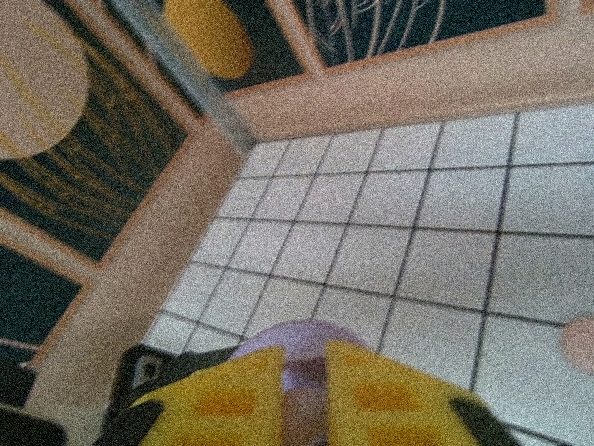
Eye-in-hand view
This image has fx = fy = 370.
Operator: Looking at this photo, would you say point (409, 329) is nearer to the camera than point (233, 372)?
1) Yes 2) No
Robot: 2)
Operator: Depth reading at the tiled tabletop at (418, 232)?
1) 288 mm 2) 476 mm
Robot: 2)
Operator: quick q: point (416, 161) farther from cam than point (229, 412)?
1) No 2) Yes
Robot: 2)
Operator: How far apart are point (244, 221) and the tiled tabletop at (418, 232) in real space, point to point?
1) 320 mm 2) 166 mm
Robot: 1)
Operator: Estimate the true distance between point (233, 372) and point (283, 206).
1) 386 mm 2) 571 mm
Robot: 2)
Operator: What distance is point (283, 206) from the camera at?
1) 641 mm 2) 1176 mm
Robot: 1)
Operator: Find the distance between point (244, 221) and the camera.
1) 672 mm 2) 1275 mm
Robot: 1)
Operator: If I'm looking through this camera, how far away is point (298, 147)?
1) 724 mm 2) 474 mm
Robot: 1)
